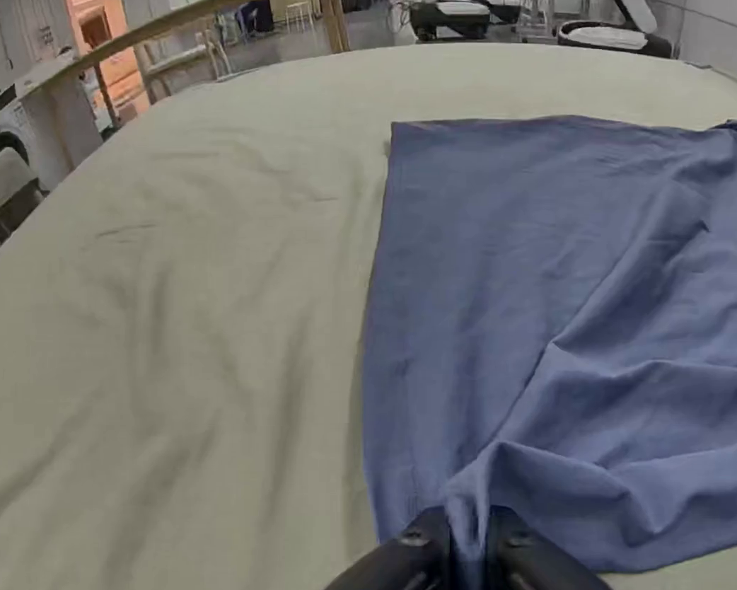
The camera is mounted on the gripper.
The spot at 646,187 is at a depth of 27.5 centimeters.
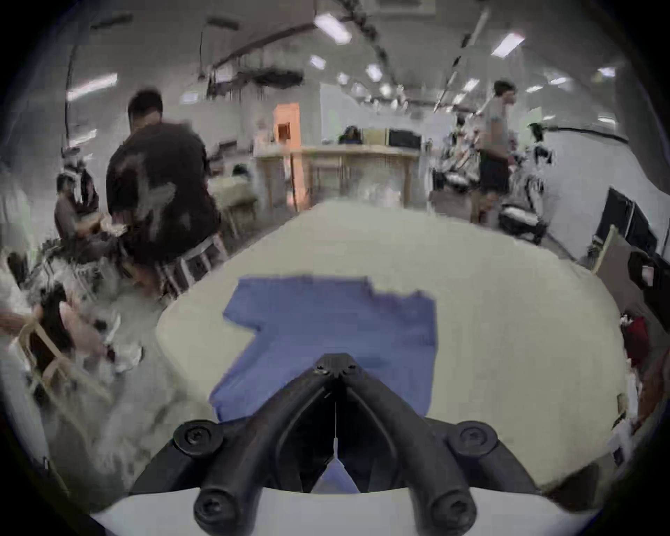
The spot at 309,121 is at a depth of 552.7 centimeters.
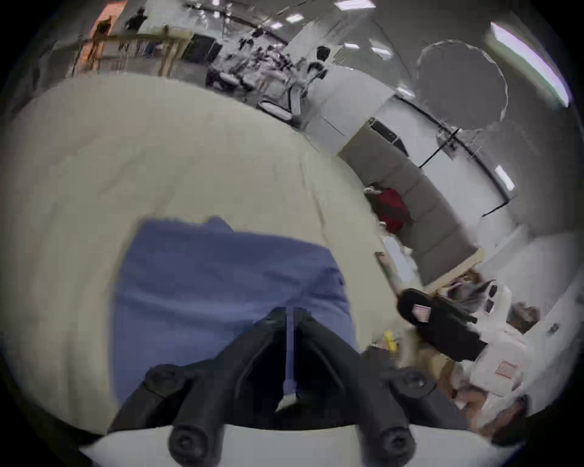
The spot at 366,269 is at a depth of 40.5 centimeters.
